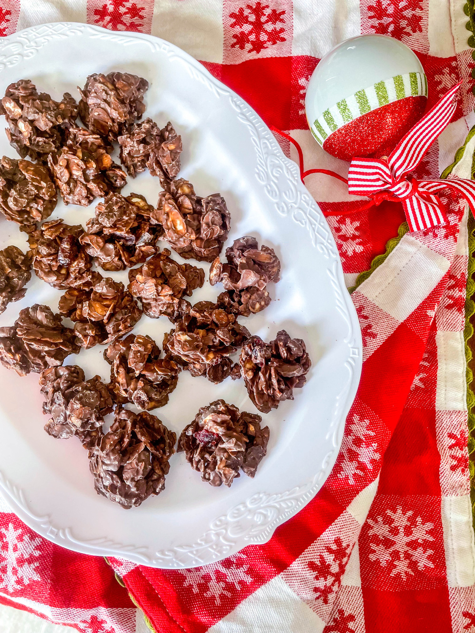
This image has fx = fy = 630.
Input: How much jaw opening does the christmas ornament ball require, in m?
Output: Approximately 0.079 m
Input: More than 0.06 m wide: is that true of the chocolate cluster at pixel (132, 457)? (yes/no)
Output: No
Input: what is distance of the chocolate cluster at pixel (132, 457) to the camera
[m]
Output: Approximately 0.385 m
